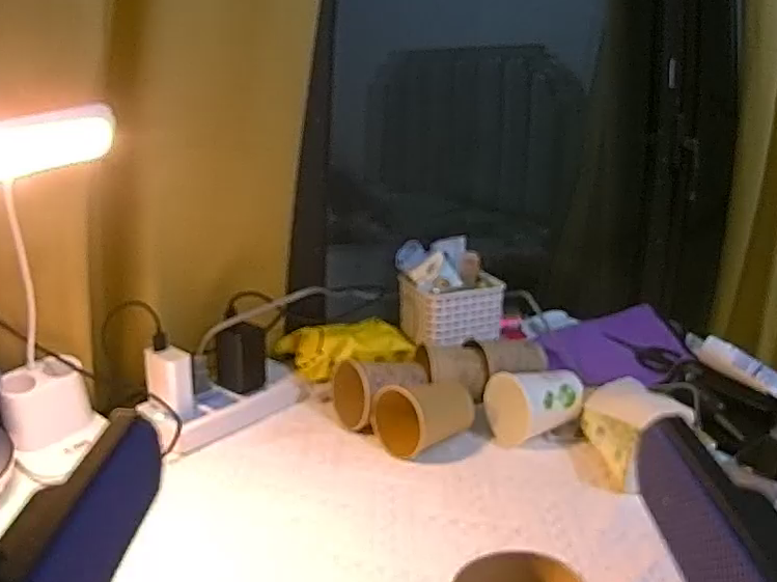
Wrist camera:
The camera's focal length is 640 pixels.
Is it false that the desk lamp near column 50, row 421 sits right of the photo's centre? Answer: Yes.
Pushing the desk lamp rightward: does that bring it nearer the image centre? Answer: Yes.
